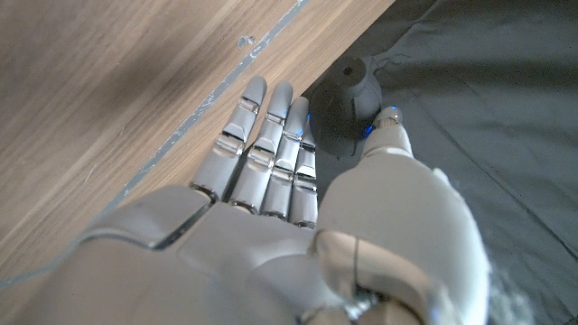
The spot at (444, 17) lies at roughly 19.2 inches from the camera.
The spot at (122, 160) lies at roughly 9.4 inches from the camera.
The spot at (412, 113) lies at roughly 19.8 inches from the camera.
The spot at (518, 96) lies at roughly 18.6 inches from the camera.
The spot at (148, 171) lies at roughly 11.5 inches from the camera.
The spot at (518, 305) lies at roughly 19.6 inches from the camera.
